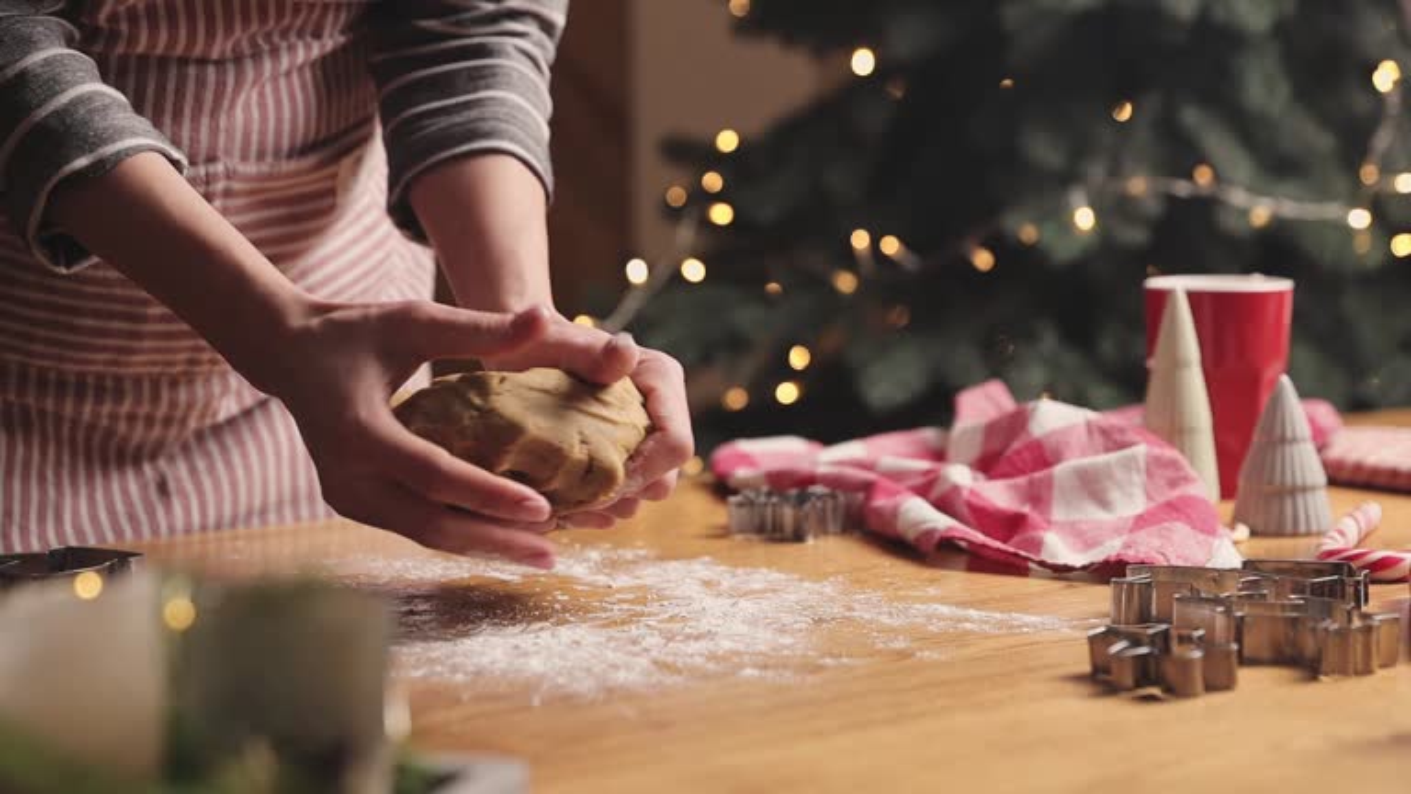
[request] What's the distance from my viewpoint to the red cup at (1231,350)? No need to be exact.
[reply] I'd estimate 6 feet.
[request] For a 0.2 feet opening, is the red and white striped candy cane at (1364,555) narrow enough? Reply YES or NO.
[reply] YES
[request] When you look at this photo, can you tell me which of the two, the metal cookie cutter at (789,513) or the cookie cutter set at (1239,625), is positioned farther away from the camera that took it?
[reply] It's the metal cookie cutter.
